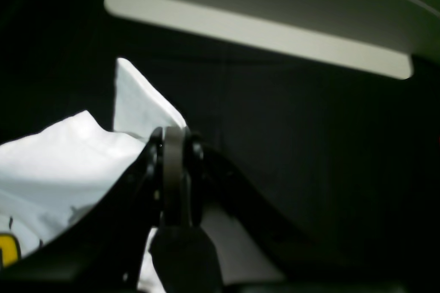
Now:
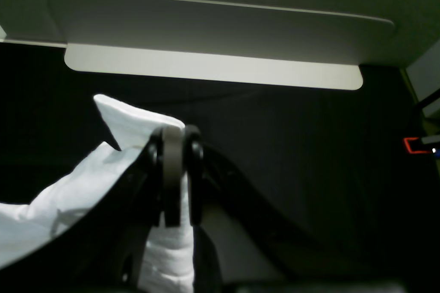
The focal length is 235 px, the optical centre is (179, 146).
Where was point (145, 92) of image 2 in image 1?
[181, 46]
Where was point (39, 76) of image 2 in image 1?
[77, 15]
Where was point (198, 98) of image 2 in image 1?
[235, 61]
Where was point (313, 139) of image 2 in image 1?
[349, 121]
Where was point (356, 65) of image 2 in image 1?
[407, 54]
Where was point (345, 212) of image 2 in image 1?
[372, 199]
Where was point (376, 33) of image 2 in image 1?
[438, 18]
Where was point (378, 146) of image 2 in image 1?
[417, 139]
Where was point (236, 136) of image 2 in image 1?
[270, 105]
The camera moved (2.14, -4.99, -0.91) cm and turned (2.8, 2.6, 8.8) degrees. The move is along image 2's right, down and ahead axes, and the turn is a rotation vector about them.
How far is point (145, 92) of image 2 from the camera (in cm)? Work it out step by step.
In image 1: (181, 46)
Lens distortion: small
Without the rotation = (181, 46) rotated by (-2.8, -2.6, -8.8) degrees = (156, 61)
Parallax in y = 61 - 92 = -31 px
Pixels from centre = 61 - 146 = -85 px
Depth = (focal length * move down - pixels from centre * move ahead) / parallax = (235 * (-4.99) - (-85) * (-0.91)) / (-31) = (-1172.65 - 77.35) / (-31) = -1250 / (-31) = 40.3 cm
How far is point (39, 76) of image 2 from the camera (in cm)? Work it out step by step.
In image 1: (77, 15)
Lens distortion: small
Without the rotation = (77, 15) rotated by (-2.8, -2.6, -8.8) degrees = (49, 45)
Parallax in y = 45 - 76 = -31 px
Pixels from centre = 45 - 146 = -101 px
Depth = (focal length * move down - pixels from centre * move ahead) / parallax = (235 * (-4.99) - (-101) * (-0.91)) / (-31) = (-1172.65 - 91.91) / (-31) = -1264.56 / (-31) = 40.8 cm
